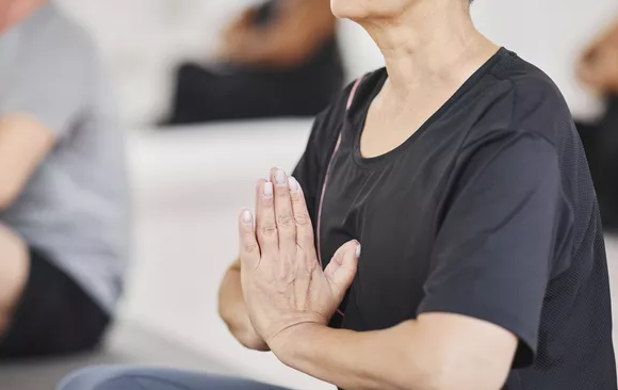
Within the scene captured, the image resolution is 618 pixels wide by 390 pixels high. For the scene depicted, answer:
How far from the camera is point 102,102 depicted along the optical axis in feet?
17.4

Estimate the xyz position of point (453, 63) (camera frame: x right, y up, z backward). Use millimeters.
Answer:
(163, 149, -2702)

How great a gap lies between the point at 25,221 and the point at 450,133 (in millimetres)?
2859

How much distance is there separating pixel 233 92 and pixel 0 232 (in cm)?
982

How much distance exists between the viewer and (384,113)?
115 inches

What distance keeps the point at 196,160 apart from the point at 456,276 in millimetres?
10304

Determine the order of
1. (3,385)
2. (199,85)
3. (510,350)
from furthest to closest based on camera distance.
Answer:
(199,85) → (3,385) → (510,350)

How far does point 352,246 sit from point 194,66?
12.3m

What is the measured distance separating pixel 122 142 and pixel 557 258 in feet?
10.1

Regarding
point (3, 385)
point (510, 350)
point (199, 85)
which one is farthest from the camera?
point (199, 85)

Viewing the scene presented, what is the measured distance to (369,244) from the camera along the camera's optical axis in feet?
8.82

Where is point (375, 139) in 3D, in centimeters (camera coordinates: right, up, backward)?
(8, 7, -288)

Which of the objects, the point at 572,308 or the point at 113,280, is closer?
the point at 572,308

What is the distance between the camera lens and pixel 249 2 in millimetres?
16599

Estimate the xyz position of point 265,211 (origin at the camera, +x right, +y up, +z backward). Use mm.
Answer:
(-49, -19, -2690)

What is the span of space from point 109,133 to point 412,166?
2.84m

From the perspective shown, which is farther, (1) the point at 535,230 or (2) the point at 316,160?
(2) the point at 316,160

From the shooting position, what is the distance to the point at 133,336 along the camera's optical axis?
597 cm

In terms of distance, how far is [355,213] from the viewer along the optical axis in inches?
109

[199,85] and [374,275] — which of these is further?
[199,85]

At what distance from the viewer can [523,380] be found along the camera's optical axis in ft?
8.38

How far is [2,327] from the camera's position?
529 cm

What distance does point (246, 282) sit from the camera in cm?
275
